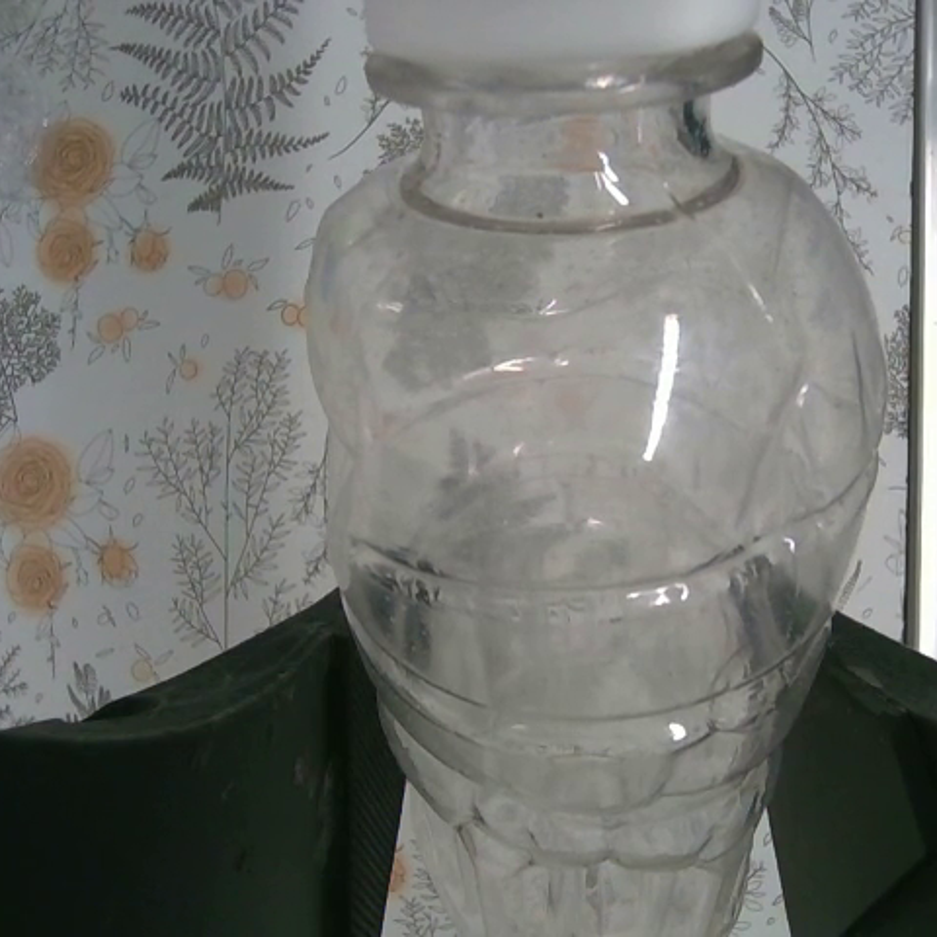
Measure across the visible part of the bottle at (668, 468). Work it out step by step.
True size: about 23.0 cm
Edges: (328, 468), (875, 468)
Size in the image = 875 - 328 = 547 px
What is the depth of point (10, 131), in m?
0.348
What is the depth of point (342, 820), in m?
0.099
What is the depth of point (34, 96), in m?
0.348
